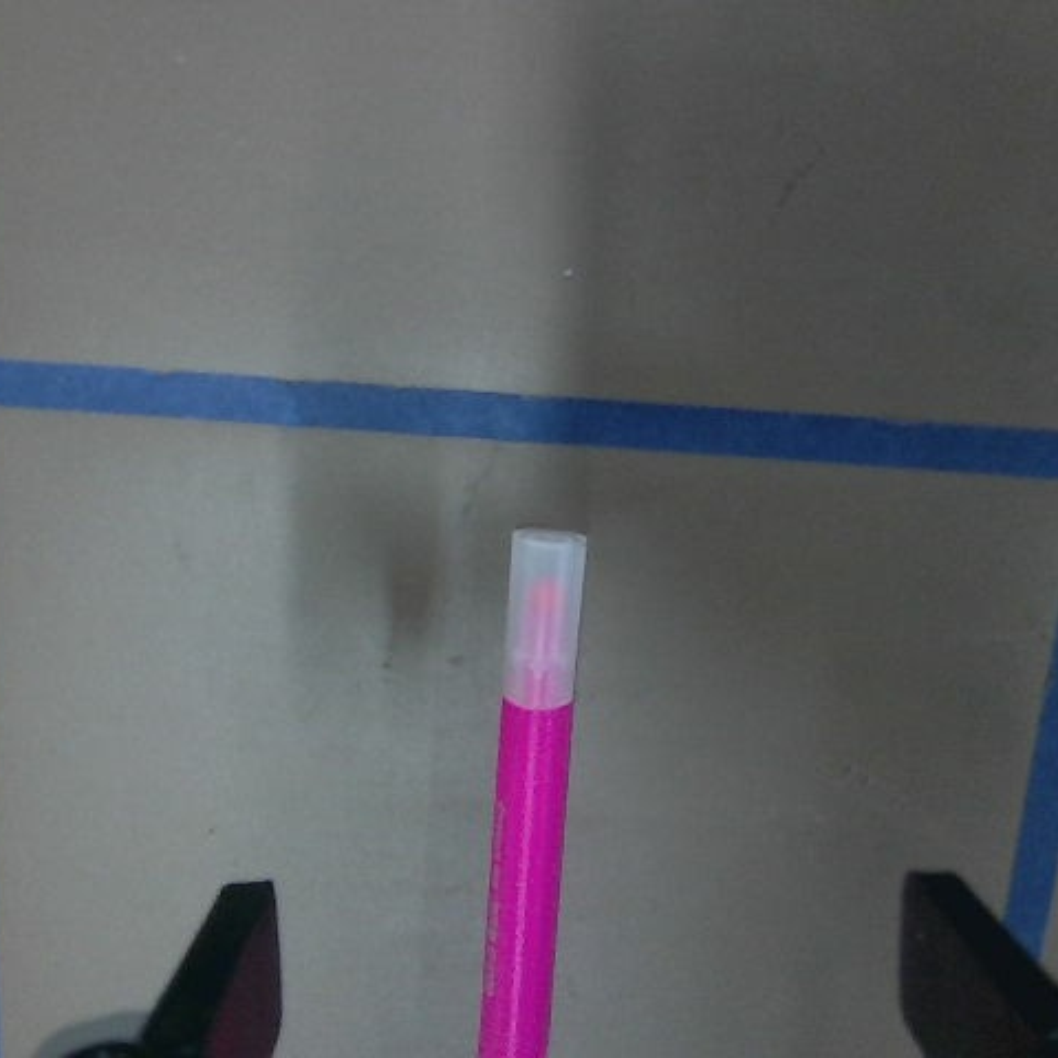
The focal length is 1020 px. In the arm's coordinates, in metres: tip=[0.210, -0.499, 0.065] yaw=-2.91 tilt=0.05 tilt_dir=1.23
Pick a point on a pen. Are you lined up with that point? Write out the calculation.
Pen: pixel (532, 838)
Going straight down, the gripper lands at: (572, 757)
Error right in the image: about -0.009 m
Error up in the image: about -0.017 m
Image right, in the arm's axes = (cos(yaw), sin(yaw)) = (cos(-2.91), sin(-2.91)) = (-0.973, -0.230)
Image up, in the arm's axes = (-sin(yaw), cos(yaw)) = (0.230, -0.973)
Move = error right * image right + error up * image up = -0.009 * (-0.973, -0.230) + (-0.017) * (0.230, -0.973) = (0.005, 0.019) m
Target = tip + move = (0.210, -0.499) + (0.005, 0.019) = (0.215, -0.480) m
Distance to move = sqrt(0.005^2 + 0.019^2) = 0.01965 m
Lined up (within 0.02 m)? 0.01965 < 0.02, so yes
